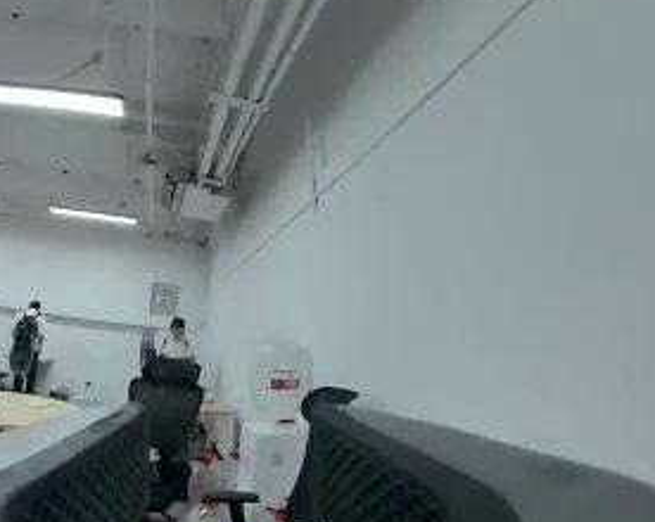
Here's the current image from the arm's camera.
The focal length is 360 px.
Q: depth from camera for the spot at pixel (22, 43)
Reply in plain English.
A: That's 208 centimetres.
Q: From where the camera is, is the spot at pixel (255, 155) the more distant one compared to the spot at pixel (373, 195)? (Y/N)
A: Y
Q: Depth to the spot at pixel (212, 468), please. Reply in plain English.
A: Close to 221 centimetres.
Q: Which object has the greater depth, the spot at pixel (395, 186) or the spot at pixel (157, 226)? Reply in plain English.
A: the spot at pixel (157, 226)
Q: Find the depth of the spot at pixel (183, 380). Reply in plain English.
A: I'd say 220 centimetres.
